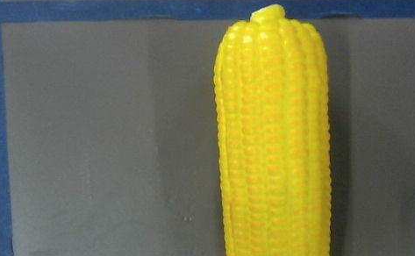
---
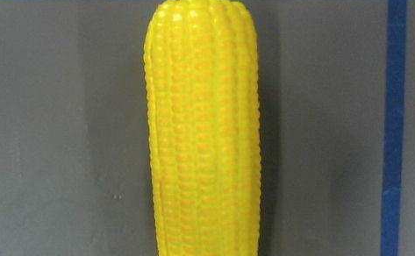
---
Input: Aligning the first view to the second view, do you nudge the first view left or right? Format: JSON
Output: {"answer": "left"}
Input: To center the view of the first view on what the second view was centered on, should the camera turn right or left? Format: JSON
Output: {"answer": "right"}
